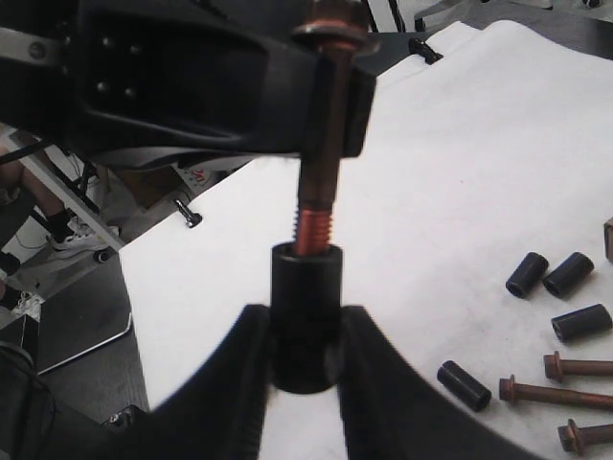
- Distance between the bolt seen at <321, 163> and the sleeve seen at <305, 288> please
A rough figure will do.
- 1 inch
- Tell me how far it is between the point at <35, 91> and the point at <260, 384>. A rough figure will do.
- 4 inches
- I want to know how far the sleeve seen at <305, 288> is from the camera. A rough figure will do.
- 4 inches
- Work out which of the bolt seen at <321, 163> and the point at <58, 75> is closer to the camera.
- the bolt seen at <321, 163>
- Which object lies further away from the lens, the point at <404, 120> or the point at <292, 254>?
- the point at <404, 120>
